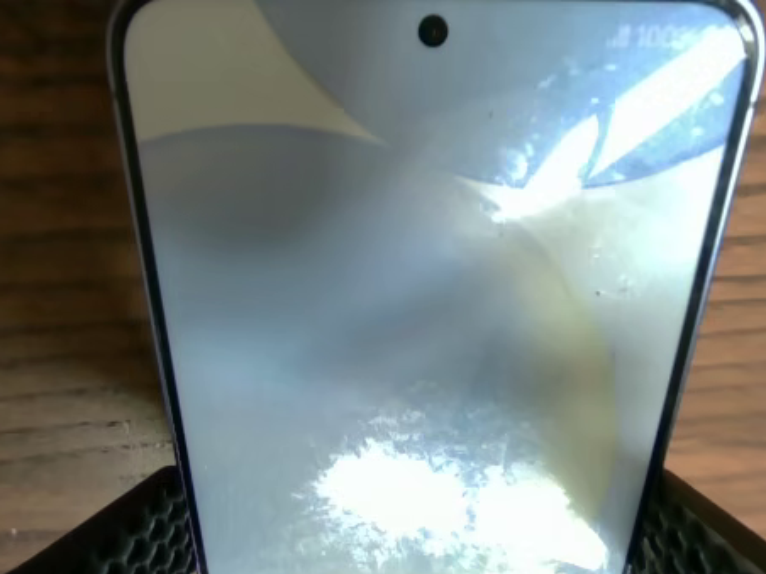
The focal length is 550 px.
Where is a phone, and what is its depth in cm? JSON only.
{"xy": [434, 170], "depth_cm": 6.5}
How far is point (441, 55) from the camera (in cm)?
6.1
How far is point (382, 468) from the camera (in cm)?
8.2
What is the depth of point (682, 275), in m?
0.07
